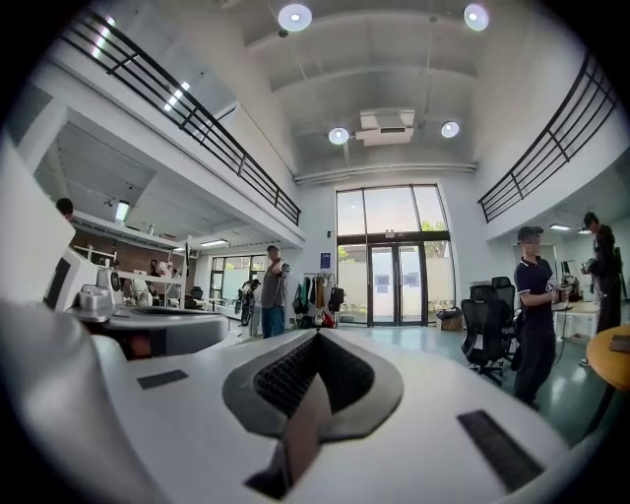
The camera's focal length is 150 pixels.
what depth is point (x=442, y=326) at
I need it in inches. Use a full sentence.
Point (x=442, y=326) has a depth from the camera of 113.2 in.

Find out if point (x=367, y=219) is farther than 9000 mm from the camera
No

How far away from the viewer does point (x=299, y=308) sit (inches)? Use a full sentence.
Looking through the camera, point (x=299, y=308) is about 155.3 in away.

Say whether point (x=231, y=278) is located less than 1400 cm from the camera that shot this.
Yes

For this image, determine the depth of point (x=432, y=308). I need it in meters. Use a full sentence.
Point (x=432, y=308) appears at a camera distance of 3.413 m.

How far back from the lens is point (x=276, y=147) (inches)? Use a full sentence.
Along the camera's viewing axis, point (x=276, y=147) is 140.7 in out.

